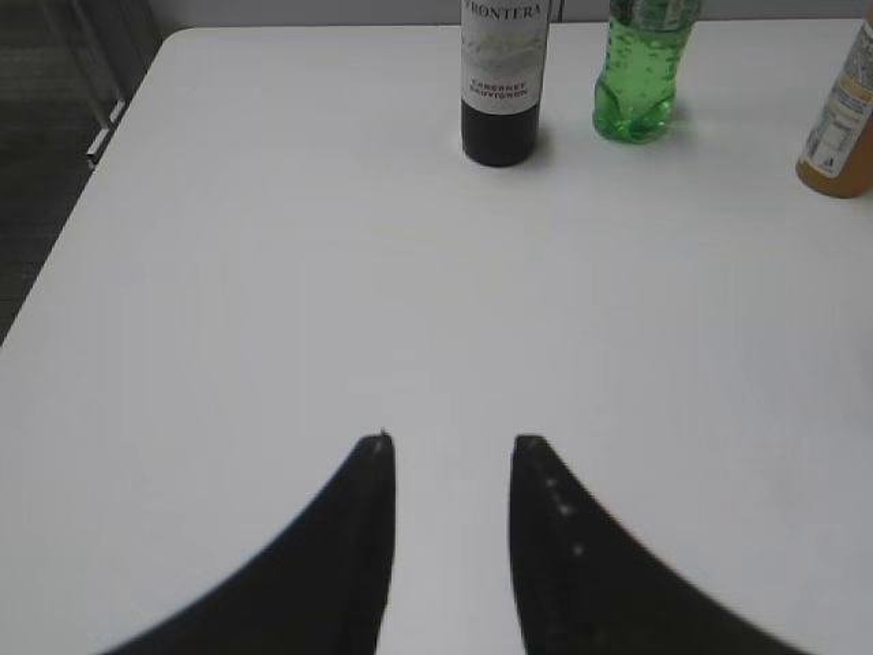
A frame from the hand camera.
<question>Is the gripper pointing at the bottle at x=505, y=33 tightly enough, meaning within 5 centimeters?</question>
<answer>Nope</answer>
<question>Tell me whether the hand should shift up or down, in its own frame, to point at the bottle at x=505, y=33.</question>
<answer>Up</answer>
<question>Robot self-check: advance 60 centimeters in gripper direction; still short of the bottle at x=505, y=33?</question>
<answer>Nope</answer>
